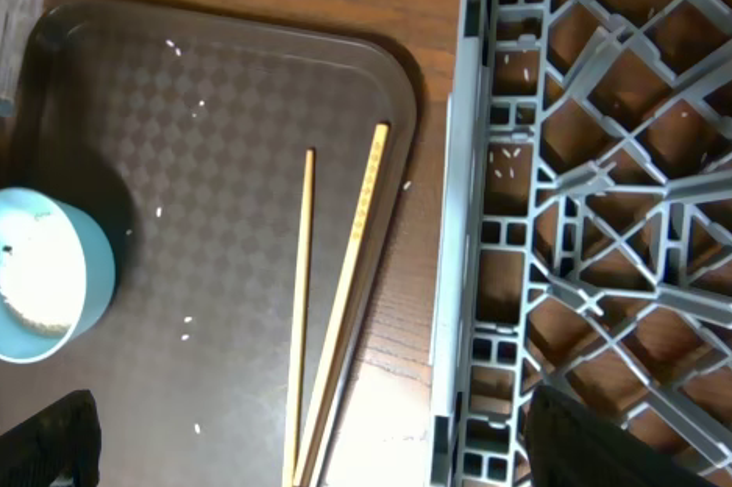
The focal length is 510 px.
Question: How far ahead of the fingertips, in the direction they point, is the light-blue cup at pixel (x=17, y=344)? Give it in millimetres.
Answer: 232

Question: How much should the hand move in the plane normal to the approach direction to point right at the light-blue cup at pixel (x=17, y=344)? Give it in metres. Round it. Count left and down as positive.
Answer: 0.22, 0.15

